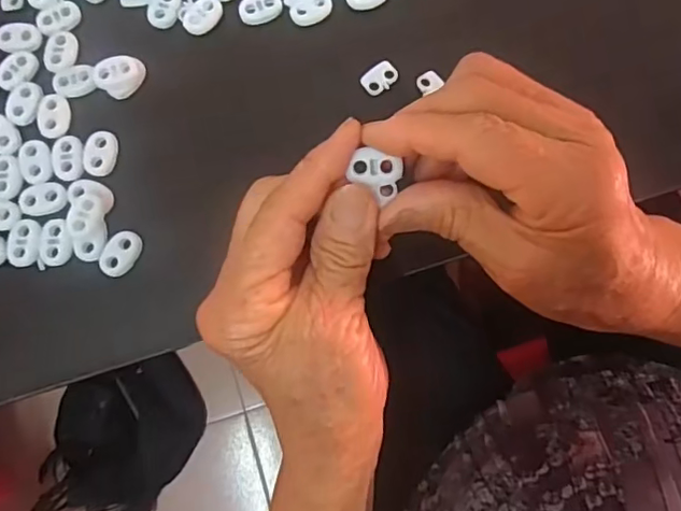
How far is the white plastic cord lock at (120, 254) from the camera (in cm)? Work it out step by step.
Opposite edges: (133, 232), (107, 276)
Real span ≈ 2.5 cm
Span in pixels = √((133 - 107)² + (276 - 232)²) = 51 px
Focal length ≈ 600 px
Distance from the camera = focal length · real span / span in pixels = 600 · 2.5 / 51 = 29.4 cm
